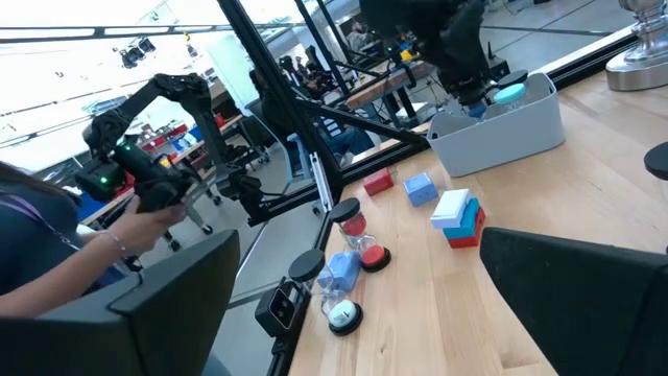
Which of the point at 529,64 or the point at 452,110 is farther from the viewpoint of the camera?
the point at 529,64

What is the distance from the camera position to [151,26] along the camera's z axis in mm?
3986

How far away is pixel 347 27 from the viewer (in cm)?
268.7

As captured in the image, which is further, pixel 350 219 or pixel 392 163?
pixel 392 163

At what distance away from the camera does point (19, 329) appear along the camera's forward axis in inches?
1.61

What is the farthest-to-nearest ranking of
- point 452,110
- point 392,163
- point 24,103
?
point 24,103 > point 392,163 > point 452,110

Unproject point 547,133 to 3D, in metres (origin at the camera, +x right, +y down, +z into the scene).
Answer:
(0.318, -0.080, 0.498)

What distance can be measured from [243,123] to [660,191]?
479.5 centimetres

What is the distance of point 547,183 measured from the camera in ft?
1.453

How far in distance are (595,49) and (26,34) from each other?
13.076 ft

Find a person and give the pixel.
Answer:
(63, 251)

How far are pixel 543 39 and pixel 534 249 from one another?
14.820ft

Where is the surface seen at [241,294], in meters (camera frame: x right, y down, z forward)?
(-0.640, 0.749, 2.386)

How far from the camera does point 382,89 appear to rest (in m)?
1.846

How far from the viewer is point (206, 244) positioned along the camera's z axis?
9.1 cm

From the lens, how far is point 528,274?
0.085m

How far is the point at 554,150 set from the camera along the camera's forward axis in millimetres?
496

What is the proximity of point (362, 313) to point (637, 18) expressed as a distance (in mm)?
595
